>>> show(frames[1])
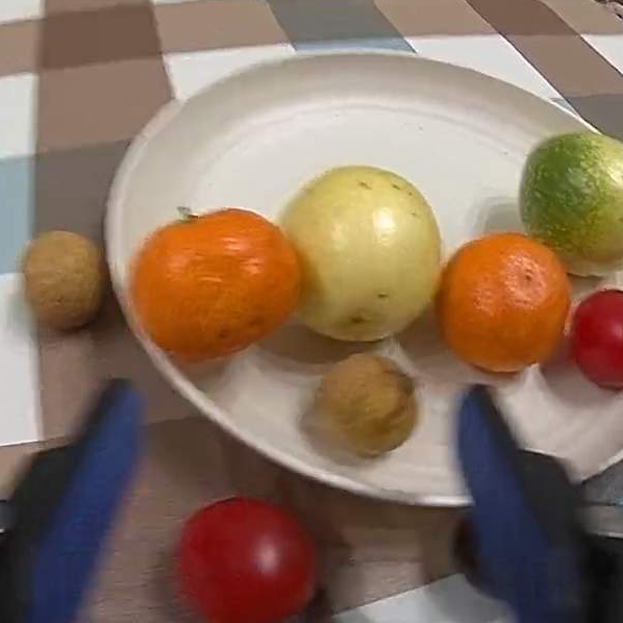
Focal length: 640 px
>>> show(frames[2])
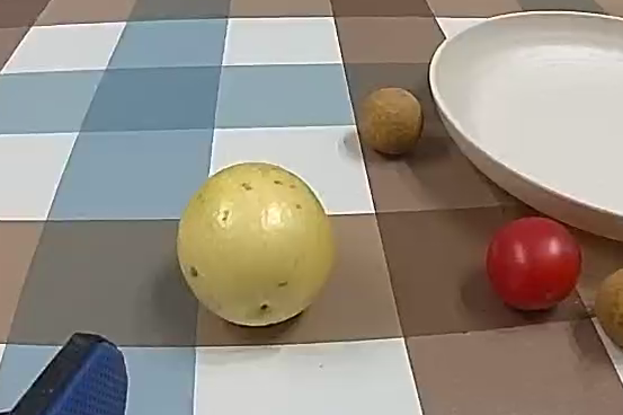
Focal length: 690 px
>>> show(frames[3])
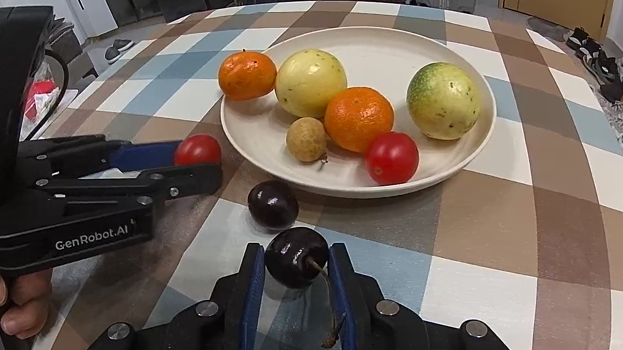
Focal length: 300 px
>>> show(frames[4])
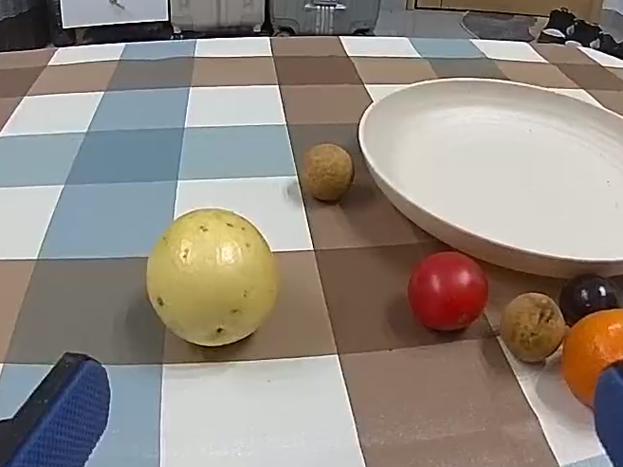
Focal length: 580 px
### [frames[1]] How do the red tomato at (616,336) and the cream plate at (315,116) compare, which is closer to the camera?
the red tomato

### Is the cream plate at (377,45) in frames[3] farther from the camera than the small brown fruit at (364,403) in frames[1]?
yes

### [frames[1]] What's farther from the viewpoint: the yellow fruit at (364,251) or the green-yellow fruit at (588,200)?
the green-yellow fruit

